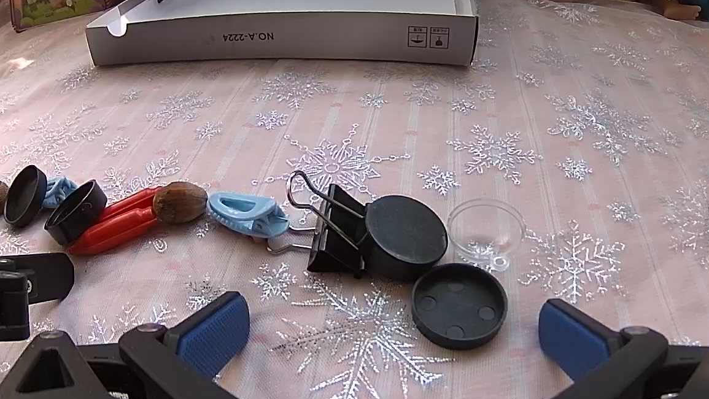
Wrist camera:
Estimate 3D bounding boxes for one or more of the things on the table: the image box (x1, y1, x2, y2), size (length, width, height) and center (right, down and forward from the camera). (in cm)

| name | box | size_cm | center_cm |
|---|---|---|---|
| black round cap | [361, 195, 449, 282] | [3.1, 3.0, 1.7] | [1.9, 1.5, 16.9] |
| light blue clip | [206, 193, 290, 240] | [3.7, 1.4, 1.8] | [-4.5, 0.7, 18.2] |

